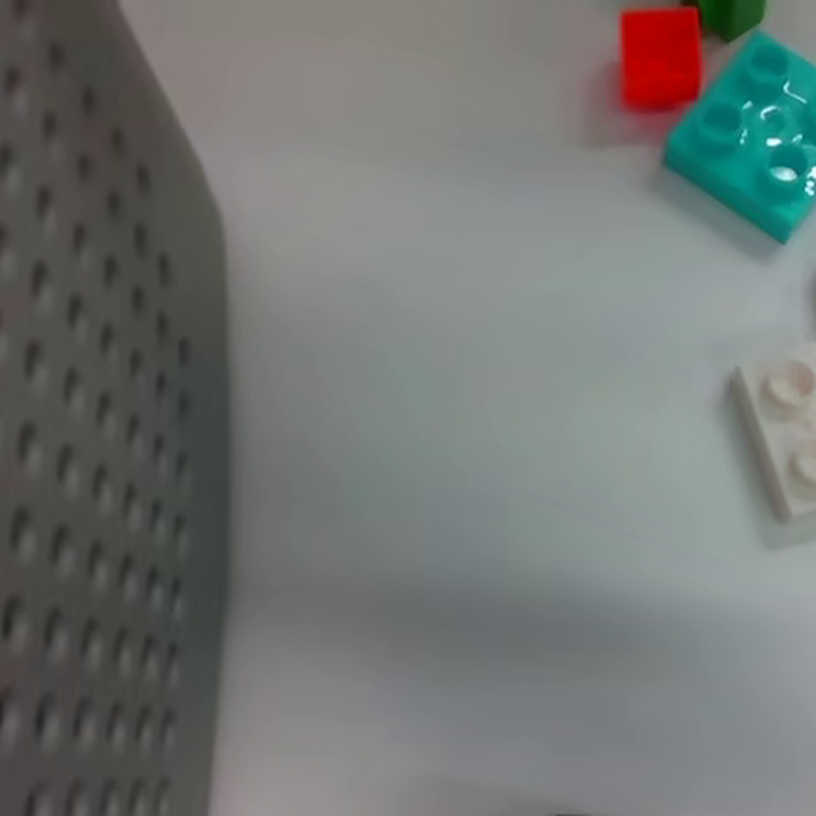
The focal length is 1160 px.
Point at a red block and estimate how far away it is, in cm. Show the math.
Pixel: (660, 39)
Opposite edges: (622, 57), (700, 57)
Size in the image = 700 − 622 = 78 px
Physical size ≈ 1.6 cm
Distance from the camera = focal length × physical size ÷ size in the image = 1160 × 1.6 ÷ 78 = 23.8 cm
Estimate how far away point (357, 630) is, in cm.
22.3
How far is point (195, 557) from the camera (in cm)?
20.4
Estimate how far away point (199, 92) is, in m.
0.252
